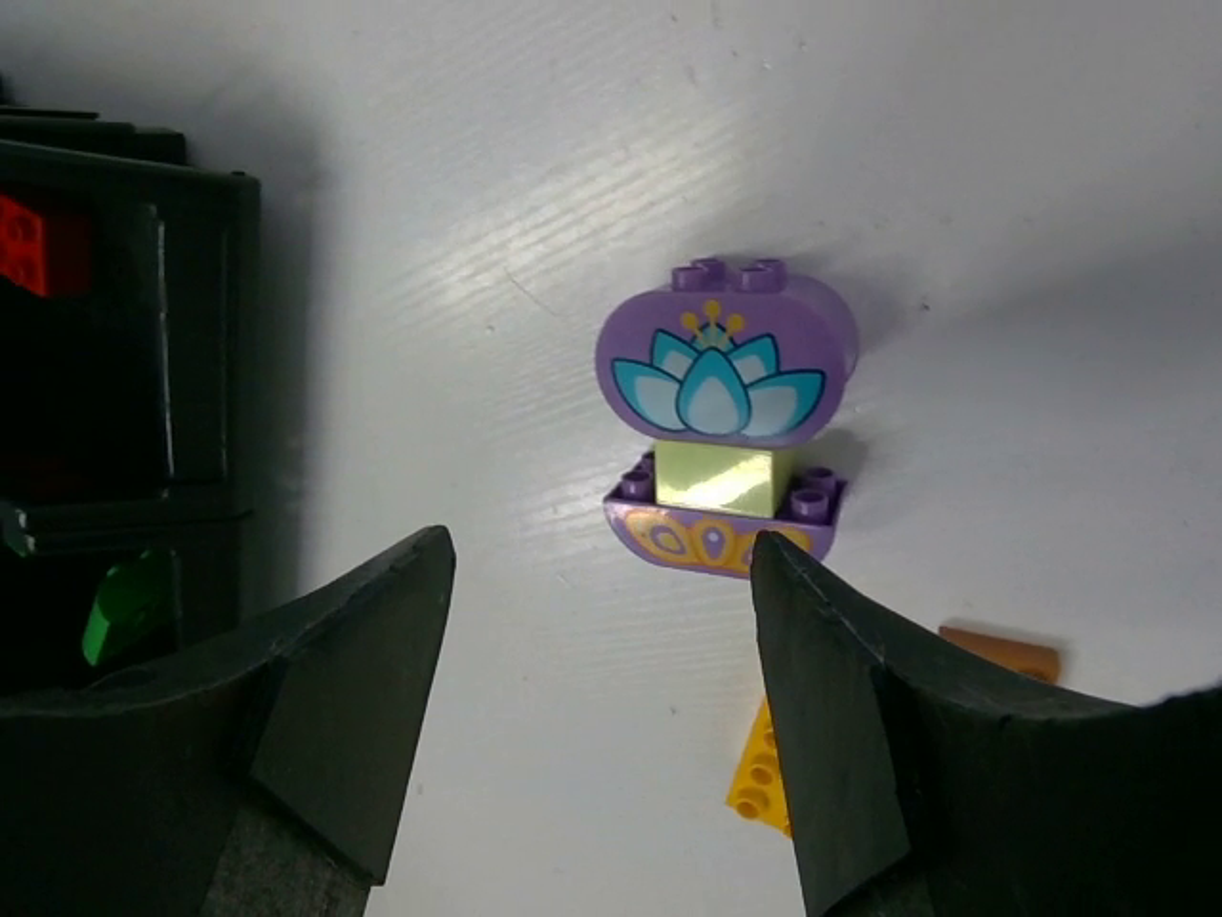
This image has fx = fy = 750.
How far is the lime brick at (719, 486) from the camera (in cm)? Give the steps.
Actual span ≈ 1.7 cm
Endpoints: (717, 511), (723, 448)
Apparent span = √((723 − 717)² + (511 − 448)²) = 63 px
Distance from the camera = focal length × actual span ÷ apparent span = 750 × 1.7 ÷ 63 = 20.2 cm
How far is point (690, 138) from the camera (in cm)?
19.5
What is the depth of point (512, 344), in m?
0.237
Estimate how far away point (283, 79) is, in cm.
23.3
